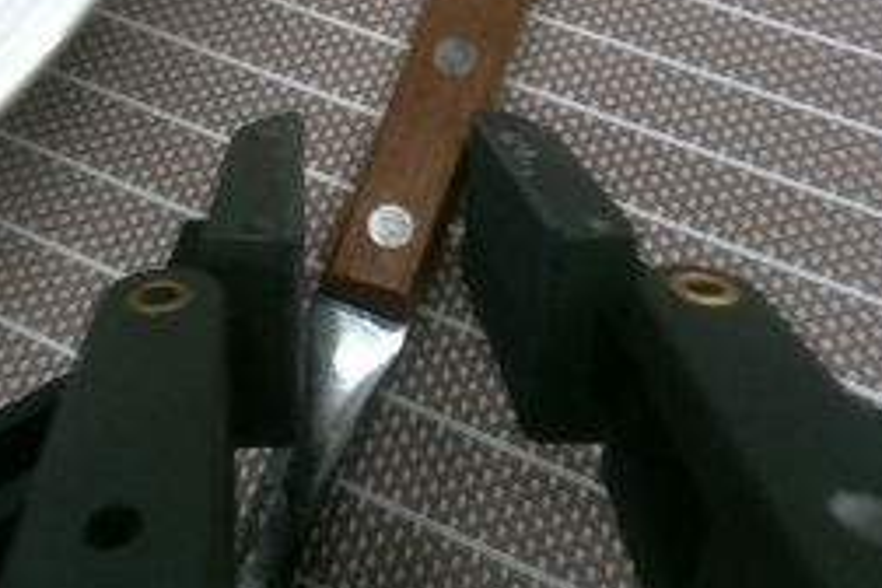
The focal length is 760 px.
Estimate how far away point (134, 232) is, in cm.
11.6
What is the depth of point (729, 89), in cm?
11.8
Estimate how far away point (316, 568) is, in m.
0.098
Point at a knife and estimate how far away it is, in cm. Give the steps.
Location: (474, 15)
Endpoints: (363, 173), (448, 206)
Size in pixels = sqrt((448 - 363)^2 + (206 - 173)^2) = 91 px
Real size ≈ 1.2 cm
Depth = focal length * real size / size in pixels = 760 * 1.2 / 91 = 10.0 cm
